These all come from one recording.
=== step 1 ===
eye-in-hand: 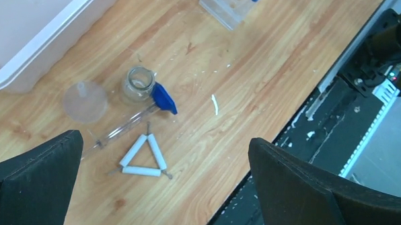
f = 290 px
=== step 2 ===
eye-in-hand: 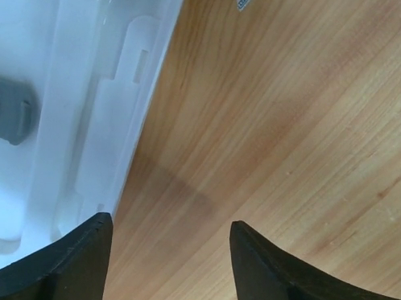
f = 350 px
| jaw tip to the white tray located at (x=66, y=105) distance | 6.7 cm |
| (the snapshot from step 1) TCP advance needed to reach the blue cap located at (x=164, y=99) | 18.5 cm |
